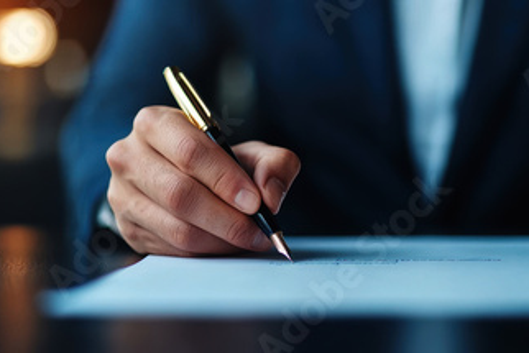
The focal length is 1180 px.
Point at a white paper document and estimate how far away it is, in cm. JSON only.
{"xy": [408, 281], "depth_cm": 51.7}
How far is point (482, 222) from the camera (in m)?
0.901
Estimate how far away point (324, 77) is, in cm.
89.8
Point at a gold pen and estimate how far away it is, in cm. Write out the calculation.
Location: (219, 138)
Endpoints: (170, 66), (293, 260)
Apparent size = √((293 − 170)² + (260 − 66)²) = 230 px
Real size ≈ 11.9 cm
Distance = focal length × real size / apparent size = 1180 × 11.9 / 230 = 61.1 cm
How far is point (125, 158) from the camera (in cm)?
62.5
